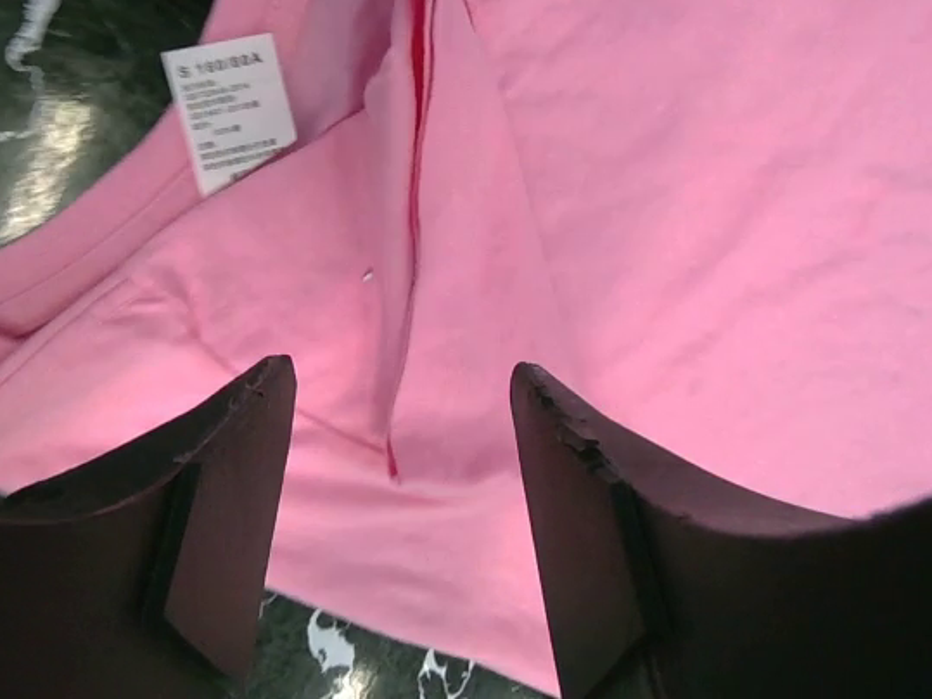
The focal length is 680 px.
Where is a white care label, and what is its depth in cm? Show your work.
Pixel: (225, 83)
Edge pixels: (216, 43), (248, 171)
Span in the image = sqrt((248 - 216)^2 + (171 - 43)^2) = 132 px
Physical span: about 3.7 cm
Depth = focal length * physical span / span in the image = 680 * 3.7 / 132 = 19.1 cm
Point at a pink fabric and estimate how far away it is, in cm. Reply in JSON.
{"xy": [628, 118], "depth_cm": 23.1}
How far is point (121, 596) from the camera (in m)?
0.063
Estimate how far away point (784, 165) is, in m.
0.254
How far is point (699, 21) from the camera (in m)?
0.229
